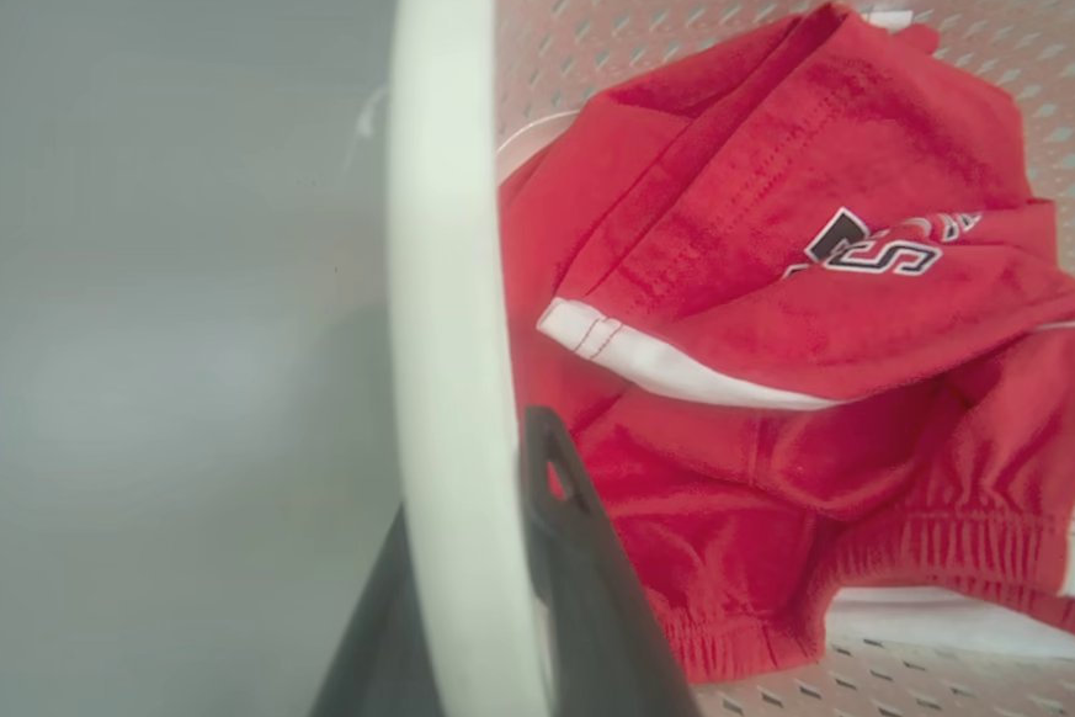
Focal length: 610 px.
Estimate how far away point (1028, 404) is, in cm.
15.3
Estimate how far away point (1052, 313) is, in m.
0.162
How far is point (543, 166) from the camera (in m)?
0.213
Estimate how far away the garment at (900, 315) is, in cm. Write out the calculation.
True span ≈ 15.5 cm
Edges: (900, 33), (900, 584)
Span in pixels = 584 - 33 = 551 px
Distance from the camera = focal length · true span / span in pixels = 610 · 15.5 / 551 = 17.2 cm
